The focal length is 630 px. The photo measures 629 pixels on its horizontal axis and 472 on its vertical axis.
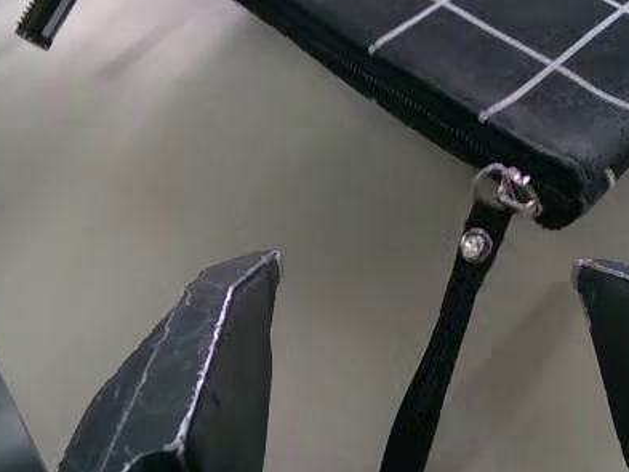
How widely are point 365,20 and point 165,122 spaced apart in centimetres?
11.3

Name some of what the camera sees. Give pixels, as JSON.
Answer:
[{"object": "strap", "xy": [437, 351]}]

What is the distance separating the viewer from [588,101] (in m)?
0.133

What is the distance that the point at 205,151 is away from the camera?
0.766 ft

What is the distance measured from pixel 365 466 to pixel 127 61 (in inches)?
8.66

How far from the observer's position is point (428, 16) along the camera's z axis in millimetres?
164

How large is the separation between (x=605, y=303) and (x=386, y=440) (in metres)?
0.065

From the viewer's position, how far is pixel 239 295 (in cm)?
7.8

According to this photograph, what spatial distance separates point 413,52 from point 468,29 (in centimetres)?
1.8

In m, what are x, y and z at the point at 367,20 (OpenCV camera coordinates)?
(0.014, -0.058, 0.166)

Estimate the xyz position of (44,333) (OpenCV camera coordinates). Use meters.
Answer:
(-0.084, 0.030, 0.209)

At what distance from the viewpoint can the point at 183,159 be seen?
0.236 metres

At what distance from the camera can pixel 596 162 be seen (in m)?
0.119

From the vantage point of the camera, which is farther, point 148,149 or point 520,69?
point 148,149

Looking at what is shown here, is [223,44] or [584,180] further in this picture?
[223,44]

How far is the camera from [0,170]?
0.906ft

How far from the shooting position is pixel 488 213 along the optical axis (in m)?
0.133
